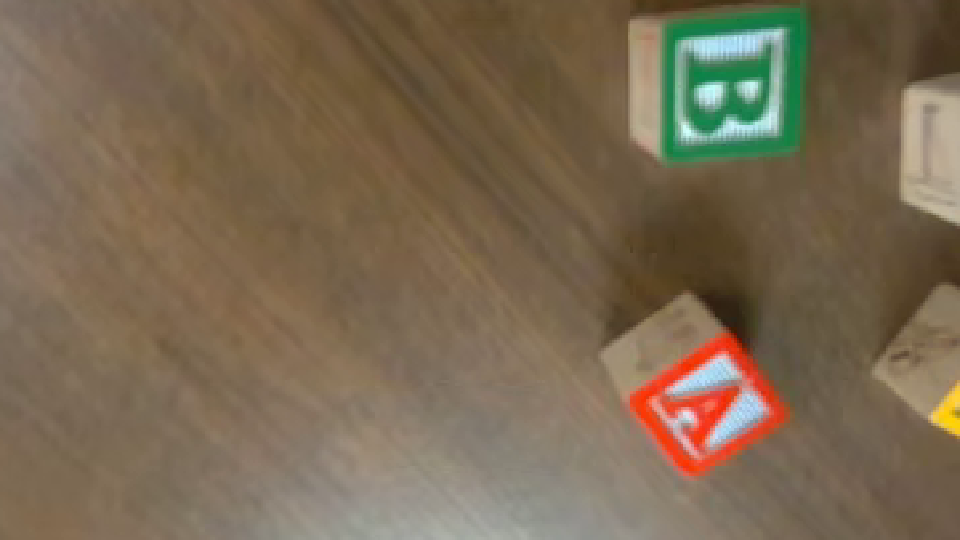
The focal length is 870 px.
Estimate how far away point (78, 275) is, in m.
0.24
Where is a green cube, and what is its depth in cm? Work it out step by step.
Position in the image: (714, 57)
Edge pixels: (631, 83), (804, 83)
Apparent size = 804 - 631 = 173 px
Physical size: about 3.7 cm
Distance from the camera = focal length * physical size / apparent size = 870 * 3.7 / 173 = 18.6 cm
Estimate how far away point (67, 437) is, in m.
0.26
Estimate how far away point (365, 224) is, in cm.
23.2
